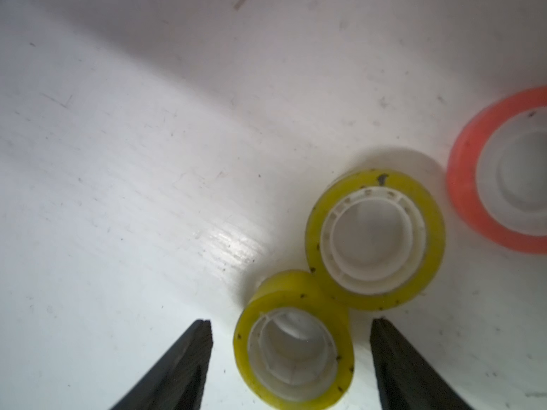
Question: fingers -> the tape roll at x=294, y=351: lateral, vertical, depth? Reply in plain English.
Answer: 0.2cm right, 2.1cm down and 0.5cm forward.

